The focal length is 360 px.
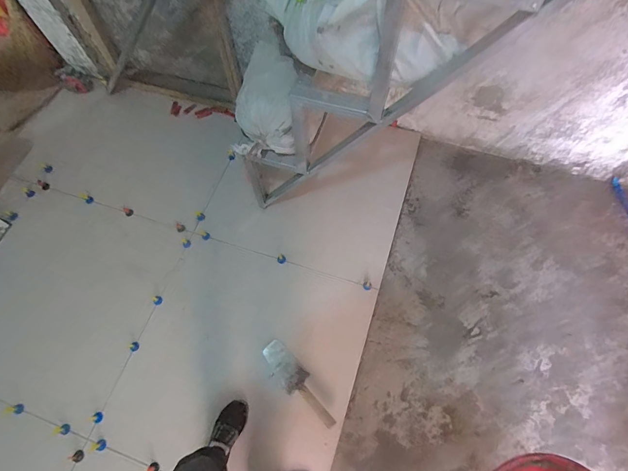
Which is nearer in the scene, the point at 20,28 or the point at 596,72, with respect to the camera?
the point at 596,72

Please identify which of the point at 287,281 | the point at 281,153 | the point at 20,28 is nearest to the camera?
the point at 281,153

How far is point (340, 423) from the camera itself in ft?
3.806

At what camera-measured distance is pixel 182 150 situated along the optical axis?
1760 mm

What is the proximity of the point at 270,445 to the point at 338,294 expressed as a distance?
54.1 centimetres

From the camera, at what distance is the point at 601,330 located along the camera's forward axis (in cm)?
124.6

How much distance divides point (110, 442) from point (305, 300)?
0.767m

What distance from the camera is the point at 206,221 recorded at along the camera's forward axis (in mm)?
1431

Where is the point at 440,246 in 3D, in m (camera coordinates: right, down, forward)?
(0.498, 0.045, 1.419)

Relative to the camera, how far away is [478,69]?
1.201m

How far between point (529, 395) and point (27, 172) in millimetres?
2055

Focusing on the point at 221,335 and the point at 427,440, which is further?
the point at 221,335

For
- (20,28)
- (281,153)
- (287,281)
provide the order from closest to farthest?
(281,153)
(287,281)
(20,28)

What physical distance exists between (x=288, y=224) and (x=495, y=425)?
97.4 cm

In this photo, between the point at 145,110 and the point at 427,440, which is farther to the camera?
the point at 145,110

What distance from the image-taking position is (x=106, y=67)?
1.652 m

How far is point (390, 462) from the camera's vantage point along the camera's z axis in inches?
45.11

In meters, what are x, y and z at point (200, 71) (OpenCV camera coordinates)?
(-0.493, -0.709, 1.559)

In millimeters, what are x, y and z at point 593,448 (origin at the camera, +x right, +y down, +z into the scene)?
(875, 665, 1129)

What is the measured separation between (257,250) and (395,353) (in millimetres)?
633

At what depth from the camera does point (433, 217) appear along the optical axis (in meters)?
1.457

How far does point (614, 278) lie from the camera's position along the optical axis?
1.306 meters

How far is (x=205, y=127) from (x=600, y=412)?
6.229 ft
